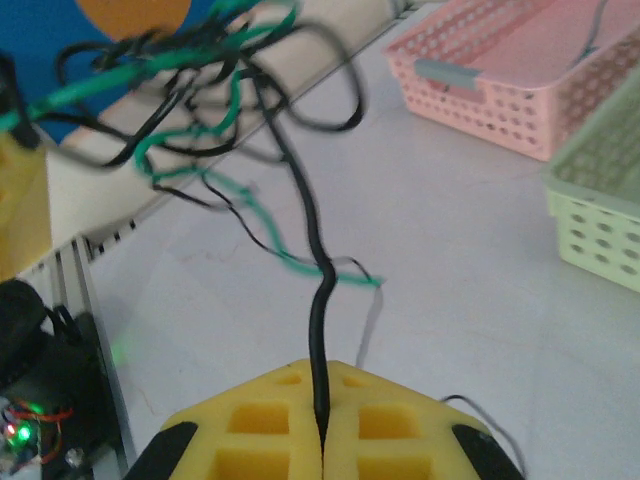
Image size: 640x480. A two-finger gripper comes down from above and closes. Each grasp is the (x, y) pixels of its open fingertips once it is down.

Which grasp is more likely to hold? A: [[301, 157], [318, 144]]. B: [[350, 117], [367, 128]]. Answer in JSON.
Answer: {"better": "B", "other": "misses"}

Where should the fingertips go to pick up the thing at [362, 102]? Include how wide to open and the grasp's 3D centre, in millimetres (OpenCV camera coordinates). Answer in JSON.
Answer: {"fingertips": [[346, 116], [379, 102]], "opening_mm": 47, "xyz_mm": [59, -172, 520]}

